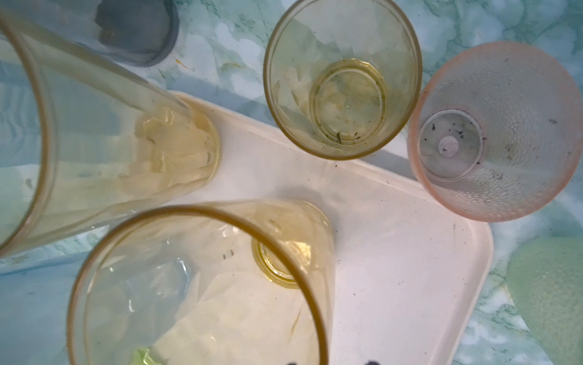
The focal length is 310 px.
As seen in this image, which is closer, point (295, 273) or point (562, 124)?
point (295, 273)

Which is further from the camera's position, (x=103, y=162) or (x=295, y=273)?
(x=103, y=162)

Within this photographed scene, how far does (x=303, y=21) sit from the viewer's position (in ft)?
0.52

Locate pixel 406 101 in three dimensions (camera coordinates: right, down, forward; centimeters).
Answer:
(5.5, -3.6, 14.4)

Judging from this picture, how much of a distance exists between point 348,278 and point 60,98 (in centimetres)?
18.5

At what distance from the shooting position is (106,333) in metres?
0.11

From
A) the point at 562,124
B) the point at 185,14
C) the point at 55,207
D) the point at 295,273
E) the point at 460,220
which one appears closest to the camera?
the point at 295,273

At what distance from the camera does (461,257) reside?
0.20 m

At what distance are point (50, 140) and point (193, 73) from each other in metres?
0.16

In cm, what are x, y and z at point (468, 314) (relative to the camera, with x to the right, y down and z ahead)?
(12.0, 8.4, 19.1)

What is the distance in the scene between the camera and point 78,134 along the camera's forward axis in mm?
108

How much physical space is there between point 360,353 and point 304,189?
123mm

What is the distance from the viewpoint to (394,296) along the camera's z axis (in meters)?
0.21

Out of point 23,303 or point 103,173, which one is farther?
point 23,303

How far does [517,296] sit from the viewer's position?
17.9 centimetres

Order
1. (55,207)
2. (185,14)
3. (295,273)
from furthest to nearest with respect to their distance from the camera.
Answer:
(185,14), (55,207), (295,273)

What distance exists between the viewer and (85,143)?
0.11 m

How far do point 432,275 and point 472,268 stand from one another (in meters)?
0.03

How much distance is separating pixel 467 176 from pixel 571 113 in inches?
3.04

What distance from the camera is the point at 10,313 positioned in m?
0.14

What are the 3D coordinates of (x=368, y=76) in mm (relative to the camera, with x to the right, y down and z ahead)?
(55, -68, 215)

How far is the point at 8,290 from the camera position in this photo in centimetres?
14.6

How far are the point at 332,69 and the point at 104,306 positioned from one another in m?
0.18
